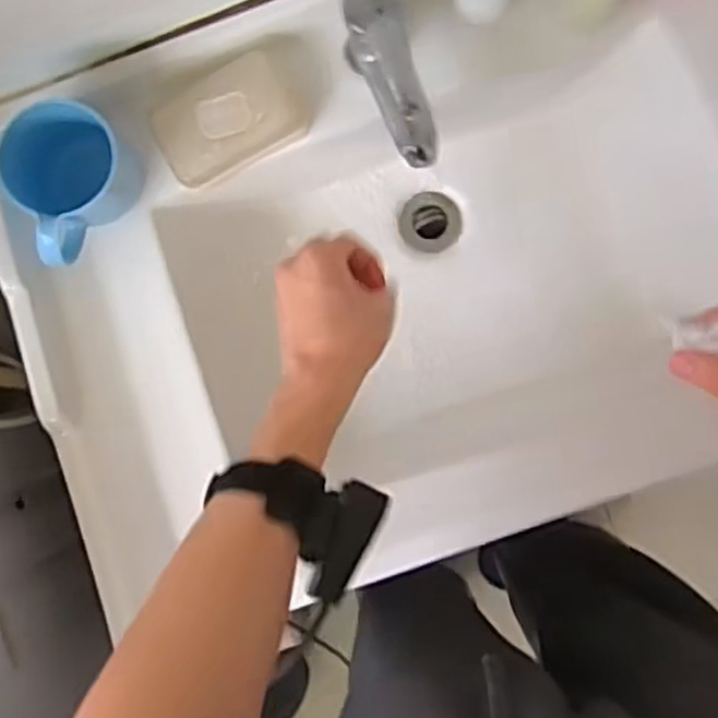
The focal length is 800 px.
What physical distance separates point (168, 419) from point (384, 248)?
27.4cm

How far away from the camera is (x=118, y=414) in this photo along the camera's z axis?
66.2 centimetres

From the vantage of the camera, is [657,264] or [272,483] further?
[657,264]

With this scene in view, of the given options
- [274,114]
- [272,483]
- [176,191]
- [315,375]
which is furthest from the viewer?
[176,191]

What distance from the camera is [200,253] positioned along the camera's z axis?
69.9 cm

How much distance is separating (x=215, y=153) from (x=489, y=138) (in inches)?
10.04

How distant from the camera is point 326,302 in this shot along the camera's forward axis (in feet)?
1.746

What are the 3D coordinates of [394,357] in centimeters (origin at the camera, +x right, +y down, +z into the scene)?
(3.3, -0.6, 77.9)

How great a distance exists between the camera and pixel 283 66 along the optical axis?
62.9 centimetres

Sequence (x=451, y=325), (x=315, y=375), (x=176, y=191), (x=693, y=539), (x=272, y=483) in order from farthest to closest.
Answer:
(x=693, y=539) → (x=451, y=325) → (x=176, y=191) → (x=315, y=375) → (x=272, y=483)

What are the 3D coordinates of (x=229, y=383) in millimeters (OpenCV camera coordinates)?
(-112, 18, 699)

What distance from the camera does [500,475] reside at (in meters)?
0.699

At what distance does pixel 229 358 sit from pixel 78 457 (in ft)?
0.480

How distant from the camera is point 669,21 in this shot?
0.635m

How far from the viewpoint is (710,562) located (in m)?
1.460

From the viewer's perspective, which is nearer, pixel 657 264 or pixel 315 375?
pixel 315 375

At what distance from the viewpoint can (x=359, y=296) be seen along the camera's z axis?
0.548 metres

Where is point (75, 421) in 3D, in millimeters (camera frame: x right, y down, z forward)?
(-228, 47, 650)

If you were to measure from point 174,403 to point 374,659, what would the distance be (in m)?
0.284

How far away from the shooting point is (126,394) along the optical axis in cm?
66.5

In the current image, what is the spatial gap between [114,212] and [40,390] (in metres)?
0.158

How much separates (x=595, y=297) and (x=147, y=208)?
0.403 m
